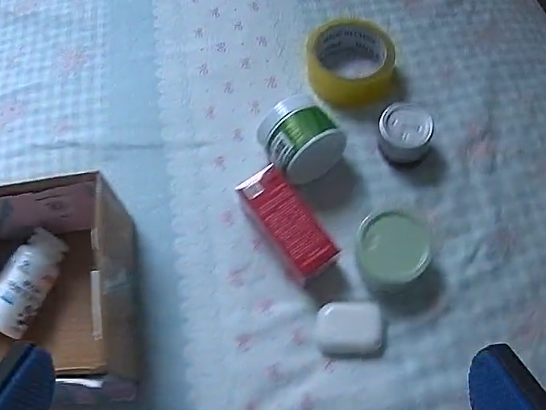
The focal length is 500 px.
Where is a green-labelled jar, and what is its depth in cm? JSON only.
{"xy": [304, 138], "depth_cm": 41.9}
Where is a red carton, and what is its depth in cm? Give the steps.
Location: (287, 225)
Edges: (253, 175), (321, 272)
Apparent size = √((321 - 253)² + (272 - 175)²) = 118 px
True size ≈ 10.4 cm
Depth = focal length × true size / apparent size = 500 × 10.4 / 118 = 44.1 cm
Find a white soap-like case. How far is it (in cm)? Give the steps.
Location: (348, 328)
Edges: (314, 329), (384, 329)
Apparent size = 384 - 314 = 70 px
True size ≈ 5.9 cm
Depth = focal length × true size / apparent size = 500 × 5.9 / 70 = 42.1 cm
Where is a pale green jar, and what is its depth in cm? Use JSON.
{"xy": [395, 249], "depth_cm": 39.8}
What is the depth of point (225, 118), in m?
0.505
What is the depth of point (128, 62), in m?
0.547
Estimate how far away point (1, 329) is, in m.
0.396
